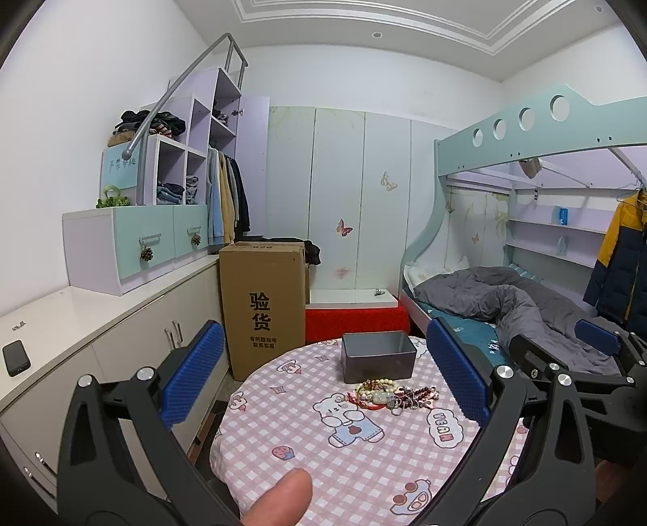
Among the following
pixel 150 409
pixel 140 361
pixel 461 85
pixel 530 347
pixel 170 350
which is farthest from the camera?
pixel 461 85

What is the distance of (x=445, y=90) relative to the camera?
5.881ft

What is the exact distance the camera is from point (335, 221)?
1928mm

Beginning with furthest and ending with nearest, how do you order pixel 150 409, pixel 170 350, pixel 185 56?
pixel 185 56 > pixel 170 350 > pixel 150 409

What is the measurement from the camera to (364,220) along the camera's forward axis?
1.936 meters

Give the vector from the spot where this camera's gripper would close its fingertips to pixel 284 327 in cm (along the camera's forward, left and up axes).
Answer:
(116.8, 22.1, -38.5)

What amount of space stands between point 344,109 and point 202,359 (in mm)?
2073

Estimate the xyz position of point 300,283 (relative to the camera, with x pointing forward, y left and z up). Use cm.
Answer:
(126.3, 12.7, -16.8)

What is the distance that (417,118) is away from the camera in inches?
72.02

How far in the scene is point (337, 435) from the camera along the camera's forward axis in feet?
1.006

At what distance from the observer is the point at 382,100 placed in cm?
179.6

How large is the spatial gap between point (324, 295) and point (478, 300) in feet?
3.595

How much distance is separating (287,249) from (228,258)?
0.312m

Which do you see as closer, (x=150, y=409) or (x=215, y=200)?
(x=150, y=409)

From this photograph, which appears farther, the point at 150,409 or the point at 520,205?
the point at 520,205

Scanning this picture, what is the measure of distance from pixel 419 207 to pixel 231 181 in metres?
1.447

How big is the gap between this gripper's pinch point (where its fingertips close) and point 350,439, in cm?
30.6

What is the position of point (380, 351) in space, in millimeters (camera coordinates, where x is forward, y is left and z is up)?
(533, -126, -233)

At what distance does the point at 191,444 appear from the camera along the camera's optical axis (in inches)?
28.45

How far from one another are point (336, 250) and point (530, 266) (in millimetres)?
1804

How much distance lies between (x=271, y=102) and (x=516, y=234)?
2.507 metres

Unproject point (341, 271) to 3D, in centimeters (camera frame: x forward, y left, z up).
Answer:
(199.0, -12.6, -16.7)

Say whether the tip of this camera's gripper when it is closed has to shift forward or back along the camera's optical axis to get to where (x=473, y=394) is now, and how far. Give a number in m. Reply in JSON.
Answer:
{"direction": "back", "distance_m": 0.067}

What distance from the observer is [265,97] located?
1.661 m

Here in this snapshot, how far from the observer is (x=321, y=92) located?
5.791ft

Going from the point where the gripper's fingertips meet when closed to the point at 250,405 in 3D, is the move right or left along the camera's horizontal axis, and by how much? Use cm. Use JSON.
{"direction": "left", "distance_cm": 13.0}
